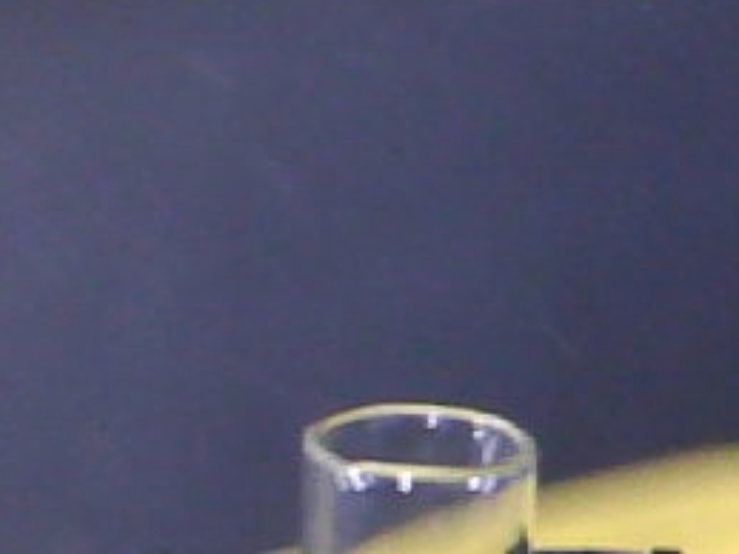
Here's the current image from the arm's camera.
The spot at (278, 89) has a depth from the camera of 0.29 m.
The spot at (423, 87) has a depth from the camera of 0.27 m.
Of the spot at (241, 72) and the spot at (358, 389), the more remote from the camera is the spot at (241, 72).
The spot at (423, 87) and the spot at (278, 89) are 0.04 m apart.
